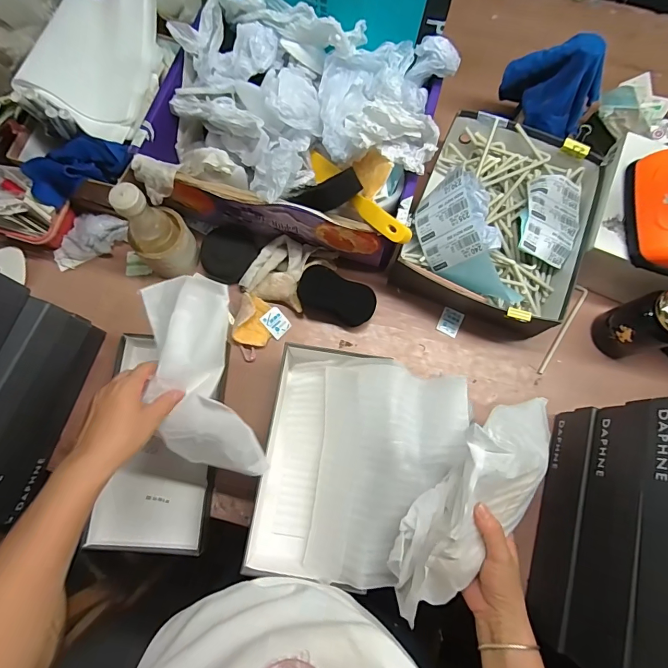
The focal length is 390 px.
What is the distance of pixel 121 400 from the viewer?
0.406 metres

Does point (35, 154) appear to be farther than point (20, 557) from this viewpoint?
Yes

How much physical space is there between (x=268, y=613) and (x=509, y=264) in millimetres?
566

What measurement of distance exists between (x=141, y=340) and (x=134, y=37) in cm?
49.7

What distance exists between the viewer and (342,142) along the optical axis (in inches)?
21.16

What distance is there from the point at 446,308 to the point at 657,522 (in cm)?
37.9

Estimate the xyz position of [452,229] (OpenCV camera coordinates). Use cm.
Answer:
(17.9, -15.8, 59.4)

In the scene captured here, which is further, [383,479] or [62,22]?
[62,22]

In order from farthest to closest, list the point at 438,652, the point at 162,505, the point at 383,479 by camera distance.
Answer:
the point at 438,652 > the point at 162,505 > the point at 383,479

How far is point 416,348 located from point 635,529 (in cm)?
34.7

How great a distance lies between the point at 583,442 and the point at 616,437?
0.058 metres

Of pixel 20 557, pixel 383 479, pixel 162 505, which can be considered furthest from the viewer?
pixel 162 505

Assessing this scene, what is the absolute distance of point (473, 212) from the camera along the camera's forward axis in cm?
56.7

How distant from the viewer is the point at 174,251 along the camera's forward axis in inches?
23.59

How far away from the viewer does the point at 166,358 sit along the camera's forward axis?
1.509 ft

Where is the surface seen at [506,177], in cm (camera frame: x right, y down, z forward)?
(28.6, -26.0, 65.1)

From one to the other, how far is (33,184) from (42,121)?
102mm

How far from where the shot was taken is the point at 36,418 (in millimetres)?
507

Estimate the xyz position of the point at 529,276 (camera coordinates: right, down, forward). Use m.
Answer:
(0.319, -0.093, 0.642)

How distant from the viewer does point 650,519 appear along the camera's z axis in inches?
15.58

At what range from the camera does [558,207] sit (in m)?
0.622

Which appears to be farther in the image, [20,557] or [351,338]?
[351,338]

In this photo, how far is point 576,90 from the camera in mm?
599
